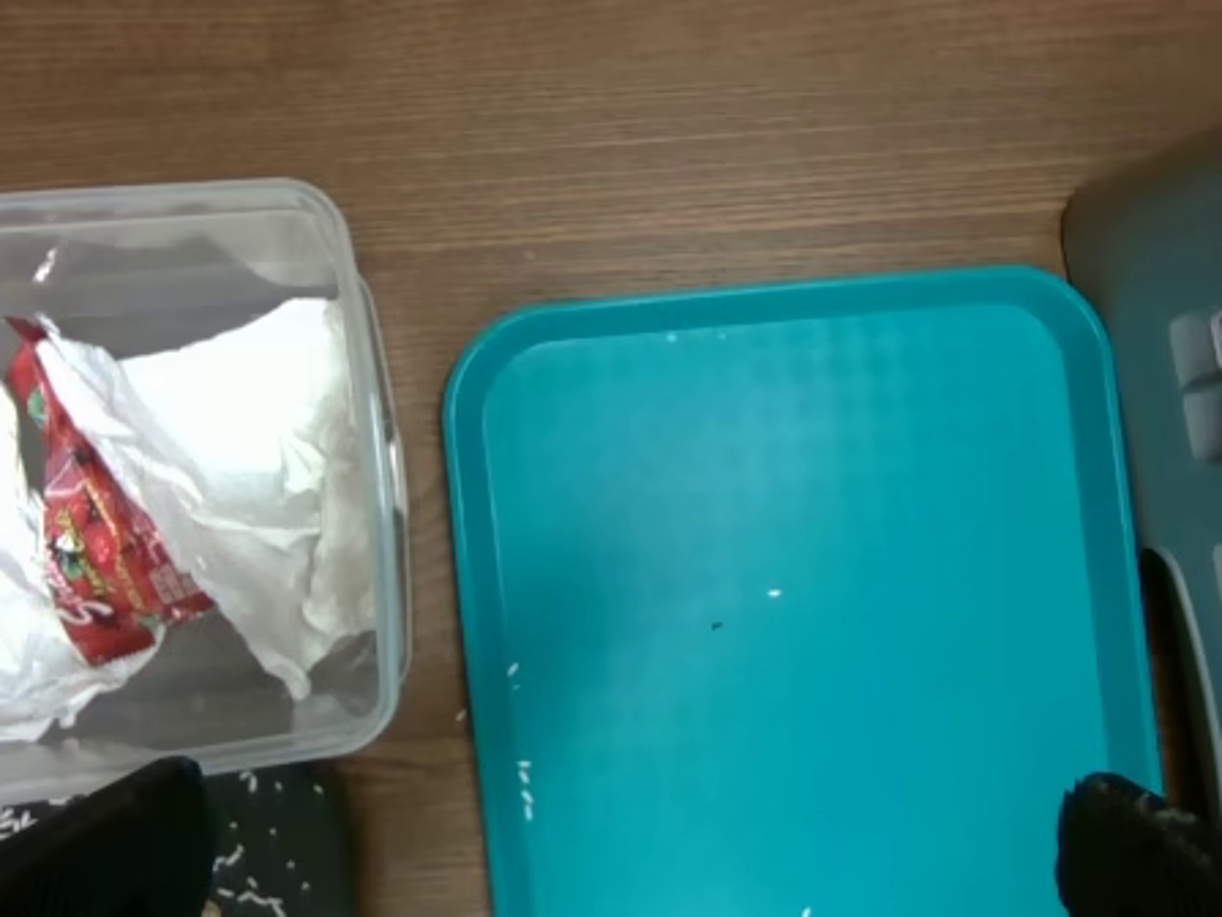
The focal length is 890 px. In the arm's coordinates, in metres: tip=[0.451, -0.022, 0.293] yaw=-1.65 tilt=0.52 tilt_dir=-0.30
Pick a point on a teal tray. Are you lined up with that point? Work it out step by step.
Teal tray: at (806, 645)
Spot straight below the gripper: (554, 603)
Gap right in the picture ≈ 0.112 m
Gap up in the picture ≈ -0.018 m
Picture right, in the arm's axes = (cos(yaw), sin(yaw)) = (cos(-1.65), sin(-1.65)) = (-0.079, -0.997)
Picture up, in the arm's axes = (-sin(yaw), cos(yaw)) = (0.997, -0.079)
Move = gap right × picture right + gap up × picture up = 0.112 × (-0.079, -0.997) + (-0.018) × (0.997, -0.079) = (-0.027, -0.110) m
New position = tip + move = (0.451, -0.022) + (-0.027, -0.110) = (0.424, -0.132) m
Length of the move = √((-0.027)² + (-0.110)²) = 0.113 m
Lined up (within 0.02 m)? 0.113 ≥ 0.02, so no
